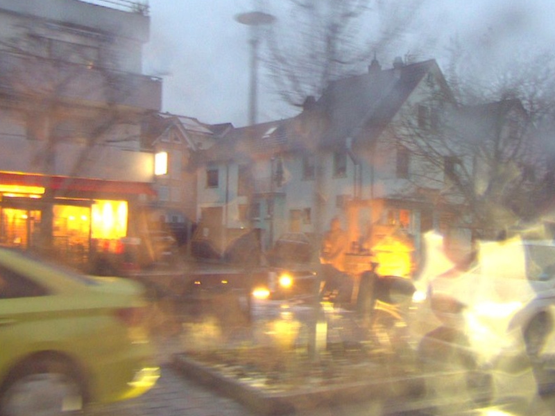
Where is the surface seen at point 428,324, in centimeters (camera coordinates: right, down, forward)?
(185, 138, 837)

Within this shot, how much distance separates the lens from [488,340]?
7.74 m

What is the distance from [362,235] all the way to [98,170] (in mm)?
13941

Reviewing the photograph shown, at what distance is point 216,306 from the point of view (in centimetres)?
1029

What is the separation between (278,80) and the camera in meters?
7.53

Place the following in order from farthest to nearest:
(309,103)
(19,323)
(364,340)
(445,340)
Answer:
(445,340) > (364,340) > (309,103) > (19,323)

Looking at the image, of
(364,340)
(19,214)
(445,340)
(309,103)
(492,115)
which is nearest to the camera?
(309,103)

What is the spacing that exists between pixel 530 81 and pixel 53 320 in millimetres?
16675

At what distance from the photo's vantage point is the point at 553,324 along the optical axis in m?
8.09

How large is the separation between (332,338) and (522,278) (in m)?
2.34

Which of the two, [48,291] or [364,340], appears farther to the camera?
[364,340]

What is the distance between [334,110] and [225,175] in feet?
132

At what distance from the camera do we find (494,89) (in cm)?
1612

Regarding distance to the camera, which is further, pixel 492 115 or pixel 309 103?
pixel 492 115

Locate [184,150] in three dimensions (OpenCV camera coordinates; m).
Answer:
(-6.91, -4.12, 50.66)

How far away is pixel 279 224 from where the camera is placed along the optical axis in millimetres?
41256

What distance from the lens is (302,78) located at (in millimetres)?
6670

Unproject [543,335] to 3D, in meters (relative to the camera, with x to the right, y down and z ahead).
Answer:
(3.16, 1.46, 8.10)

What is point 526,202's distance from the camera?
677 inches

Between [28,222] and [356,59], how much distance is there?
20.8ft

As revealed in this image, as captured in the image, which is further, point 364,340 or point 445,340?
point 445,340

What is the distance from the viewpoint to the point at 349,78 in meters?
6.73

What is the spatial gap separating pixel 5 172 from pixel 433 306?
19485 mm
